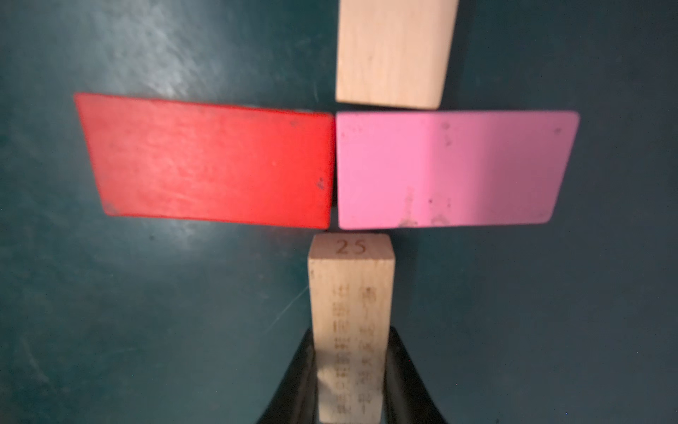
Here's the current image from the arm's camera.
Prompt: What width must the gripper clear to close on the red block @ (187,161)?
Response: approximately 2.9cm

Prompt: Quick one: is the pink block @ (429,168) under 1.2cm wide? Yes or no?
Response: no

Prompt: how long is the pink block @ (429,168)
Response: approximately 6.5cm

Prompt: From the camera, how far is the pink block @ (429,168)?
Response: approximately 6.3cm

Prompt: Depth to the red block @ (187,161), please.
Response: approximately 6.1cm

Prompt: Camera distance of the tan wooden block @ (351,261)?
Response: approximately 6.8cm

